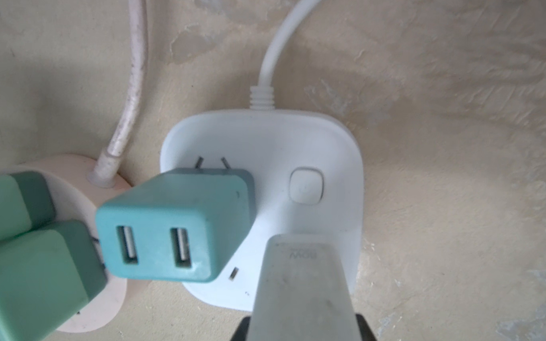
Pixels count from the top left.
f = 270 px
Input: Say the depth of the point at (67, 256). In mm, please. A rough figure will do. Reply in plain English.
Output: Estimated at 141 millimetres.
Input: Tell me the distance between the camera and the point at (495, 22). In mm, please. A rough figure will do. Reply in plain English.
Output: Somewhere near 114 millimetres.
Input: Distance from the point at (424, 61) to the point at (374, 98), in mm? A rough figure will do. Reply in plain English.
Output: About 27 millimetres, straight-line.
Input: what depth is the point at (527, 105) at
In mm, please. A rough figure will do. Reply in plain English.
Output: Depth: 117 millimetres.
Input: Which is at a greater distance from the camera, the point at (377, 209) or the point at (424, 61)? Reply in plain English.
Output: the point at (377, 209)
